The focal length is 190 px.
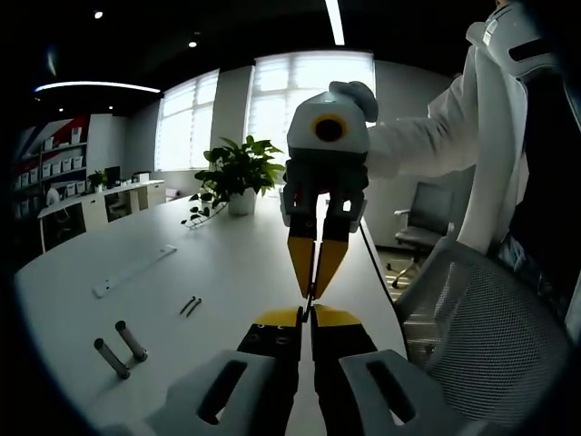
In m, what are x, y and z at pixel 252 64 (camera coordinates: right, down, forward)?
(-0.758, -2.401, 2.136)

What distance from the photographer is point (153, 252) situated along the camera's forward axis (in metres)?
0.430

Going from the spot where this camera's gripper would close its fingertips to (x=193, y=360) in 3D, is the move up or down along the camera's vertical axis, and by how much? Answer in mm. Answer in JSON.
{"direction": "down", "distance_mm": 127}

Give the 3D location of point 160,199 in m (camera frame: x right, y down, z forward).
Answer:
(-2.423, -0.376, 2.613)

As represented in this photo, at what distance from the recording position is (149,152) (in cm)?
315.8

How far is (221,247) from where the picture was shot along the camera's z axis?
1.697 feet

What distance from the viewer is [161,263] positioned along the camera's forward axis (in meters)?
0.385

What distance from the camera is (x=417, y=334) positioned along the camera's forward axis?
9.57 inches

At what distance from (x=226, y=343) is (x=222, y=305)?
8.9 centimetres

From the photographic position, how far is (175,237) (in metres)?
0.543

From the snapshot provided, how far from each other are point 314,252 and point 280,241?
0.460 meters

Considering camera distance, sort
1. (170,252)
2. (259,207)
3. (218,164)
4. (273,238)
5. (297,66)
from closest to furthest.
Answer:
(170,252) → (273,238) → (218,164) → (259,207) → (297,66)

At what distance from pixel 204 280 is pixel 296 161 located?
1.074 feet

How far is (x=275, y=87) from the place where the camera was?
7.328 ft

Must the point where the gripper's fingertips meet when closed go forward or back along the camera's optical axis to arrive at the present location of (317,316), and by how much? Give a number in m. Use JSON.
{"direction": "back", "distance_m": 0.019}

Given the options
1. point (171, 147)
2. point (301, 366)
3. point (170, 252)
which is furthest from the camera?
point (171, 147)

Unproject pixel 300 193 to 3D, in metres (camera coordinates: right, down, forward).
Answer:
(-0.001, -0.025, 0.171)

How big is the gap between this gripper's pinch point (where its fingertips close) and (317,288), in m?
0.023

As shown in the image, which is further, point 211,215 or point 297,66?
point 297,66

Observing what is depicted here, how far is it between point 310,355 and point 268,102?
2.850 metres

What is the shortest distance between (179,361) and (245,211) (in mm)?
720

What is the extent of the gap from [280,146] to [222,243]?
2188 millimetres

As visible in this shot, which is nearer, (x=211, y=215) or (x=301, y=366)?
(x=301, y=366)

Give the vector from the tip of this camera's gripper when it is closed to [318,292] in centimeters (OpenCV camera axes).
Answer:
(0.8, -0.7, 1.8)

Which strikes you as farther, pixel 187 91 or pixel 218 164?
pixel 187 91

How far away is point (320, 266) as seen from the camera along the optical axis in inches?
5.55

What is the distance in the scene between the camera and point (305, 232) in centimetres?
15.5
